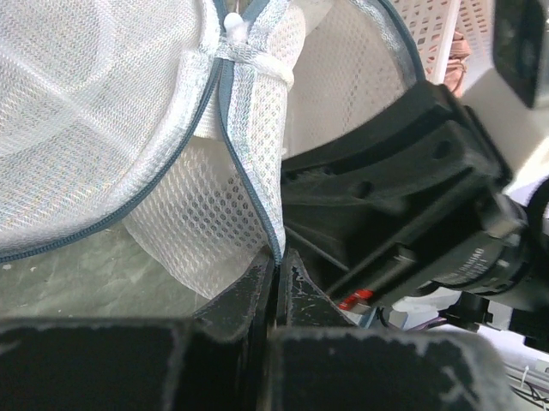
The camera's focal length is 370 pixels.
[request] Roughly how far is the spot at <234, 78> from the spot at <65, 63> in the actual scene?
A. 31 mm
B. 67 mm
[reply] B
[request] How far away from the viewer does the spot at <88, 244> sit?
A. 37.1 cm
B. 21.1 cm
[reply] B
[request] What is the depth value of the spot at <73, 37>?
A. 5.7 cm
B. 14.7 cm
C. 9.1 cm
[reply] B
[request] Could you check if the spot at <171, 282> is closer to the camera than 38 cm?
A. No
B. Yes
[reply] B
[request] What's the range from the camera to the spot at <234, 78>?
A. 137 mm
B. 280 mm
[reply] A
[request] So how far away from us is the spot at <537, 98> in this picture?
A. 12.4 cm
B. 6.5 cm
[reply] A
